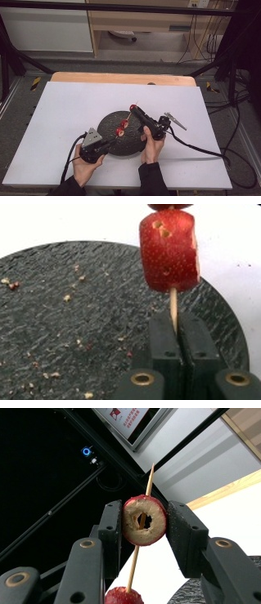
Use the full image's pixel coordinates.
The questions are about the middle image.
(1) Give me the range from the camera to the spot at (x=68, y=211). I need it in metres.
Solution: 0.360
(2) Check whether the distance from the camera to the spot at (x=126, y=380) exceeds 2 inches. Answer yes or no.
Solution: Yes.
